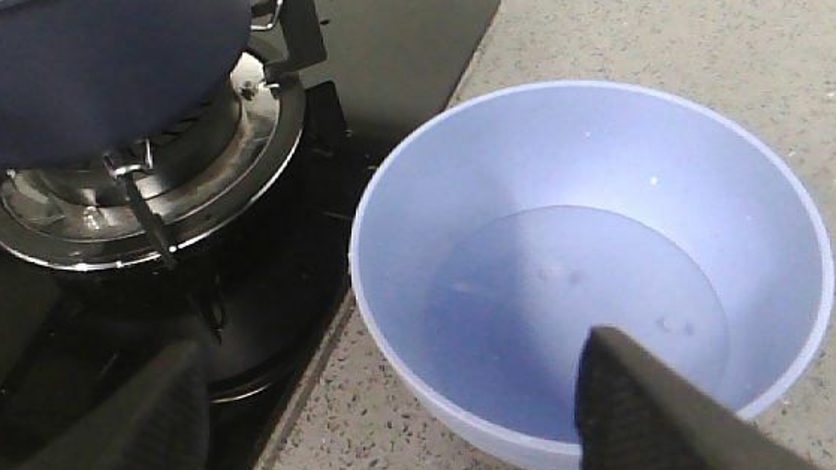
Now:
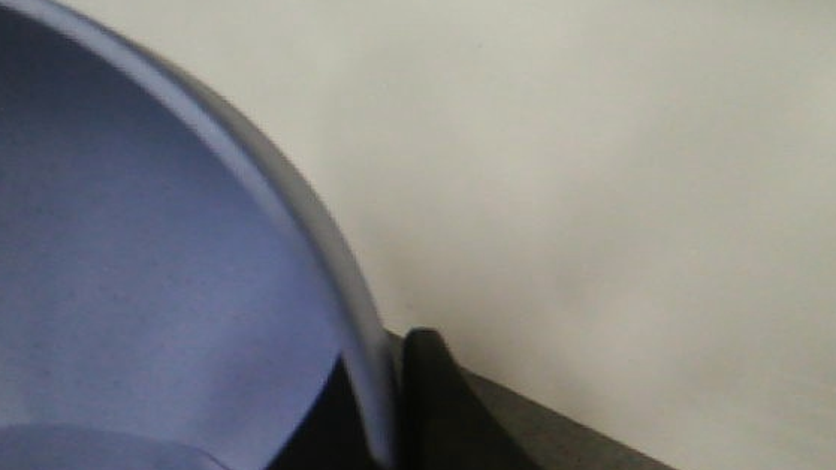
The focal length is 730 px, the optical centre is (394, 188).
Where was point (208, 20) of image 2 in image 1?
out of view
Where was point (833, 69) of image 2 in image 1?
out of view
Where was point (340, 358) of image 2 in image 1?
on the gripper
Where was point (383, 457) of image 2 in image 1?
on the gripper
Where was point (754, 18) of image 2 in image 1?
out of view
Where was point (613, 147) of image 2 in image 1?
out of view
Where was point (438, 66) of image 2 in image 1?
out of view
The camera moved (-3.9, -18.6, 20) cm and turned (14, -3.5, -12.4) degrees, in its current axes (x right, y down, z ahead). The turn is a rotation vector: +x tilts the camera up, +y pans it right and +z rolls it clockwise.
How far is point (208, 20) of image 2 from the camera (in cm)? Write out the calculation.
In image 1: out of view, so can't triangulate
Depth by eye ≈ 41.5 cm
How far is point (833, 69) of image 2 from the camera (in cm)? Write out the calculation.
In image 1: out of view, so can't triangulate
Depth by eye ≈ 25.3 cm
